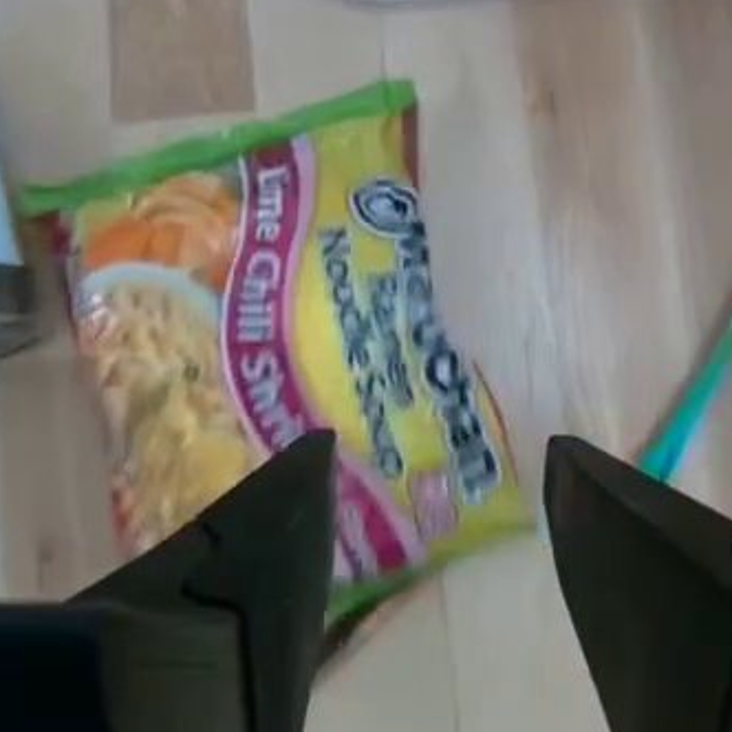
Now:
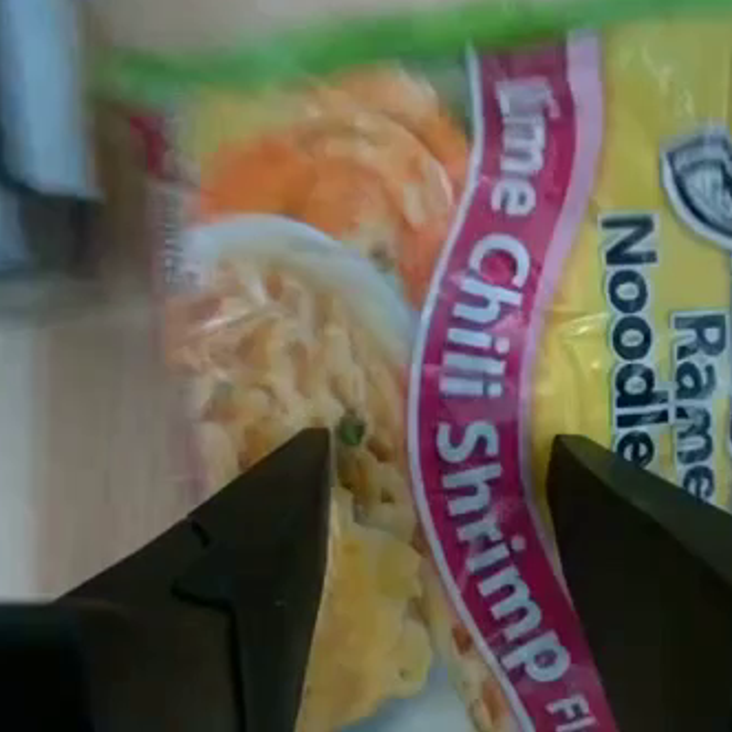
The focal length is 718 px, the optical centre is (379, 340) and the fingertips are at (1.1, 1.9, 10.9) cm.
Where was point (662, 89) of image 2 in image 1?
[349, 159]
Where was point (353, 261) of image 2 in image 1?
[180, 279]
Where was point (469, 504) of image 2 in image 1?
[266, 403]
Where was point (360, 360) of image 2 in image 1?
[191, 333]
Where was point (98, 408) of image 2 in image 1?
[41, 410]
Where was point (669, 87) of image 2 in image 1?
[353, 158]
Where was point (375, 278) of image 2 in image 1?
[194, 287]
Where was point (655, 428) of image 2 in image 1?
[370, 345]
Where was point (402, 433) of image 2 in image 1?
[220, 368]
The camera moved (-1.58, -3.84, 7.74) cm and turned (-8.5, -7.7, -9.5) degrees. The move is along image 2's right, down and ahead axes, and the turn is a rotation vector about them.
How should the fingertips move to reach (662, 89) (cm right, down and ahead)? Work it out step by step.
In image 1: (349, 159)
Lens distortion: small
Without the rotation = (349, 159) rotated by (8.5, 7.7, 9.5) degrees = (488, 45)
Disparity in x = 488 - 662 = -174 px
Pixels from centre = 488 - 379 = 109 px
Depth = (focal length * move right - pixels from centre * move ahead) / disparity = (718 * (-1.58) - 109 * 7.74) / (-174) = (-1134.44 - 843.66) / (-174) = -1978.1 / (-174) = 11.4 cm
Right of the camera = (x - centre x) * depth / focal length = (662 - 379) * 11.4 / 718 = 4.5 cm
Down from the camera = (y - centre y) * depth / focal length = (89 - 340) * 11.4 / 718 = -4.0 cm
Offset = (right, down, depth) - fingertips = (4.5, -4.0, 11.4) - (1.1, 1.9, 10.9) = (3.4, -5.9, 0.5) cm
Is that point where the fingertips would close? no
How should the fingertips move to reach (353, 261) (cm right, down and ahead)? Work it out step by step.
In image 1: (180, 279)
Lens distortion: small
Without the rotation = (180, 279) rotated by (8.5, 7.7, 9.5) degrees = (298, 149)
Disparity in y = 149 - 261 = -112 px
Pixels from centre = 149 - 340 = -191 px
Depth = (focal length * move down - pixels from centre * move ahead) / disparity = (718 * (-3.84) - (-191) * 7.74) / (-112) = (-2757.12 - (-1478.34)) / (-112) = -1278.78 / (-112) = 11.4 cm
Right of the camera = (x - centre x) * depth / focal length = (353 - 379) * 11.4 / 718 = -0.4 cm
Down from the camera = (y - centre y) * depth / focal length = (261 - 340) * 11.4 / 718 = -1.3 cm
Offset = (right, down, depth) - fingertips = (-0.4, -1.3, 11.4) - (1.1, 1.9, 10.9) = (-1.5, -3.2, 0.5) cm
Is that point where the fingertips would close? no
